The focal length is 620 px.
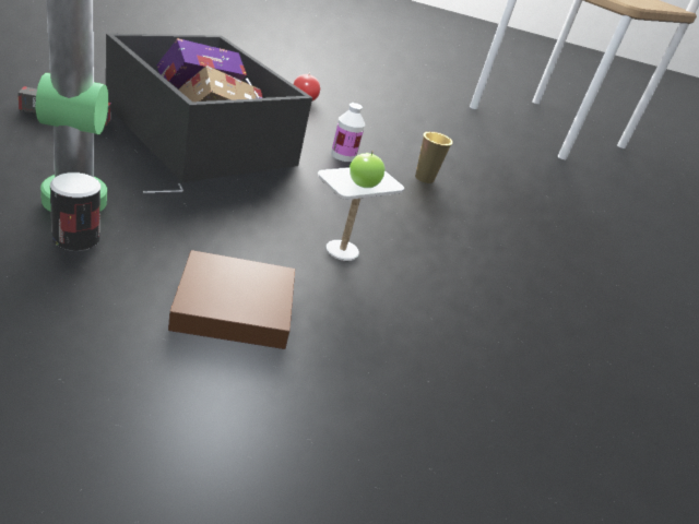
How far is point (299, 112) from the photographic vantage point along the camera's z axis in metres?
1.379

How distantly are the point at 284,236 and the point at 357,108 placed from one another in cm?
45.6

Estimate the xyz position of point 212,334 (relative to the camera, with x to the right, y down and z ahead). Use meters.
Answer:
(-0.204, 0.108, 0.923)

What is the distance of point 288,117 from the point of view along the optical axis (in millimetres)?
1366

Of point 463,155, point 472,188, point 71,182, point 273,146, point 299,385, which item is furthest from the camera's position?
point 463,155

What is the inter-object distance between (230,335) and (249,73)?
2.719ft

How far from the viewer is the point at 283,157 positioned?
4.671ft

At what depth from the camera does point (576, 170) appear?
1881mm

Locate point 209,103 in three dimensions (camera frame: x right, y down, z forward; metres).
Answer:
(-0.276, -0.312, 1.218)

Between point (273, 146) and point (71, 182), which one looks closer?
point (71, 182)

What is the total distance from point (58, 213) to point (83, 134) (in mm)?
150

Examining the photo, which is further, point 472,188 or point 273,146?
point 472,188

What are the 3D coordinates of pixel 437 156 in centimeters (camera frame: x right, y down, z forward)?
(21.3, -25.6, 151.1)

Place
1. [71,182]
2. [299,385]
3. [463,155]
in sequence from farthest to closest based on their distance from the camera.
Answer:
[463,155]
[71,182]
[299,385]

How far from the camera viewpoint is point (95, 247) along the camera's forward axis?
1.040m

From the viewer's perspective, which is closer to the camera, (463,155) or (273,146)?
(273,146)

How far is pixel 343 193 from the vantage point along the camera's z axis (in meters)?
1.059

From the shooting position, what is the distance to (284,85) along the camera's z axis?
4.678 feet

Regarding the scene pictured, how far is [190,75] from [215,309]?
0.650 m

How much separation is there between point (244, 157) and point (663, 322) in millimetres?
938

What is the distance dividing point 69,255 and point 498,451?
731mm

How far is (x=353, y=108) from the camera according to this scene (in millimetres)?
1496

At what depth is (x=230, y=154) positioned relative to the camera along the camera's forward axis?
1.321m
